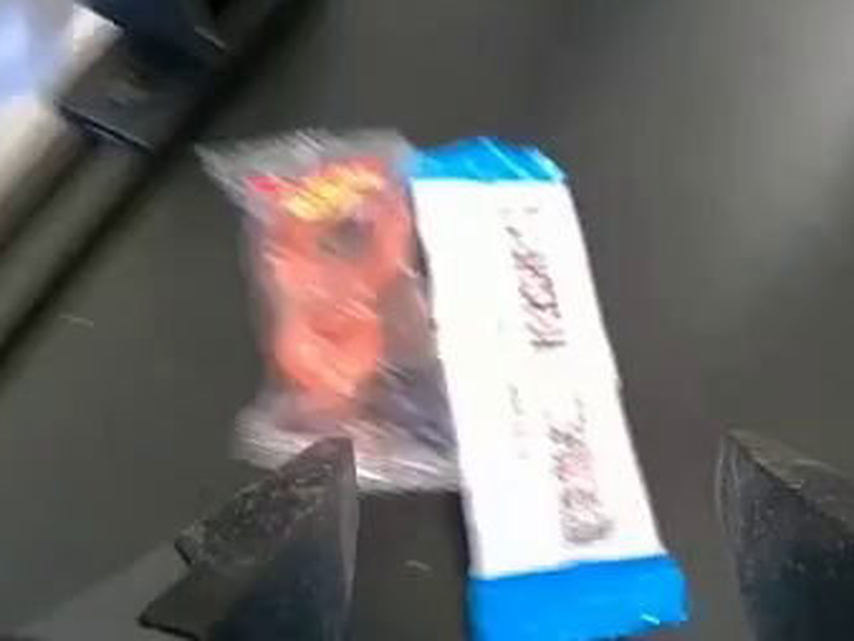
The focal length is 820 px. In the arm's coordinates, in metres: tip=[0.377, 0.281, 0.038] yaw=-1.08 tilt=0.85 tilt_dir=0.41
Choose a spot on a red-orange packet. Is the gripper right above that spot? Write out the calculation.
Red-orange packet: pixel (324, 309)
Going straight down, the gripper lands at: (499, 538)
Gap right in the picture ≈ -0.032 m
Gap up in the picture ≈ 0.042 m
Picture right, in the arm's axes = (cos(yaw), sin(yaw)) = (cos(-1.08), sin(-1.08)) = (0.471, -0.882)
Picture up, in the arm's axes = (-sin(yaw), cos(yaw)) = (0.882, 0.471)
Move = gap right * picture right + gap up * picture up = -0.032 * (0.471, -0.882) + 0.042 * (0.882, 0.471) = (0.022, 0.048) m
Target = tip + move = (0.377, 0.281) + (0.022, 0.048) = (0.399, 0.329) m
Length of the move = sqrt(0.022^2 + 0.048^2) = 0.053 m
Lined up (within 0.02 m)? 0.053 >= 0.02, so no
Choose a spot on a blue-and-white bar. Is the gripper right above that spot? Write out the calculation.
Blue-and-white bar: pixel (549, 440)
Going straight down, the gripper lands at: (499, 538)
Gap right in the picture ≈ 0.010 m
Gap up in the picture ≈ 0.019 m
Picture right, in the arm's axes = (cos(yaw), sin(yaw)) = (cos(-1.08), sin(-1.08)) = (0.471, -0.882)
Picture up, in the arm's axes = (-sin(yaw), cos(yaw)) = (0.882, 0.471)
Move = gap right * picture right + gap up * picture up = 0.010 * (0.471, -0.882) + 0.019 * (0.882, 0.471) = (0.021, 0.000) m
Target = tip + move = (0.377, 0.281) + (0.021, 0.000) = (0.398, 0.281) m
Length of the move = sqrt(0.021^2 + 0.000^2) = 0.021 m
Lined up (within 0.02 m)? 0.021 >= 0.02, so no
